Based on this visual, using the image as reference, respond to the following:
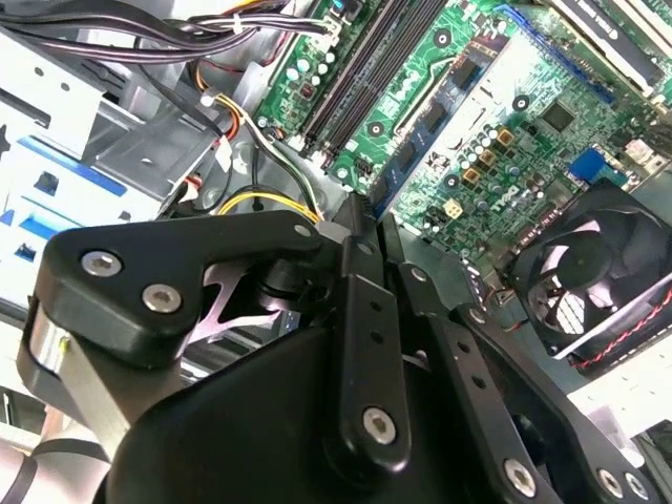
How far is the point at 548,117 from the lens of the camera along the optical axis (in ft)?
0.99

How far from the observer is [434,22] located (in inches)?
10.68

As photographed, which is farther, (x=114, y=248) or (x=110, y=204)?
(x=110, y=204)

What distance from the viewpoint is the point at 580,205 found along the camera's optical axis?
0.28 m

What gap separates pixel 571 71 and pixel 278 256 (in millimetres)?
284

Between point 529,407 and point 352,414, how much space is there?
0.06 metres

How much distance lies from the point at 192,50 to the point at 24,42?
9.0 centimetres

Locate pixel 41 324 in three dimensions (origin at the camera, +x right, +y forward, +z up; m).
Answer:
(-0.052, 0.073, -0.013)

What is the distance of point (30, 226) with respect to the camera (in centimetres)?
18.7

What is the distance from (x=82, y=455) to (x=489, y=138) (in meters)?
0.47

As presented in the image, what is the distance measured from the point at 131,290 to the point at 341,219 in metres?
0.09

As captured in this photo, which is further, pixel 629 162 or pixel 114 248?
pixel 629 162

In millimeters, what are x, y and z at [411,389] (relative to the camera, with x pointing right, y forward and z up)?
(16, 85, -29)

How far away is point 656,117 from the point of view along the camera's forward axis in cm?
23.7

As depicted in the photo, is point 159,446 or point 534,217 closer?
point 159,446

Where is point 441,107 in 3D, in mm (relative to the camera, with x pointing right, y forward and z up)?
(39, 151, 52)

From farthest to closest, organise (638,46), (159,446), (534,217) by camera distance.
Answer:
(534,217), (638,46), (159,446)

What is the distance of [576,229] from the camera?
0.28 m

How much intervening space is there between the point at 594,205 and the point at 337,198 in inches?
7.42

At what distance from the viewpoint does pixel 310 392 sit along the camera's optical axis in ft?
0.24

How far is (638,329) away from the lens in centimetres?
21.5

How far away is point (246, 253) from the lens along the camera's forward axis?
95mm

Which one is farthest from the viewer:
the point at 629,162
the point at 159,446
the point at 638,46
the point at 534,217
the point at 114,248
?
the point at 534,217
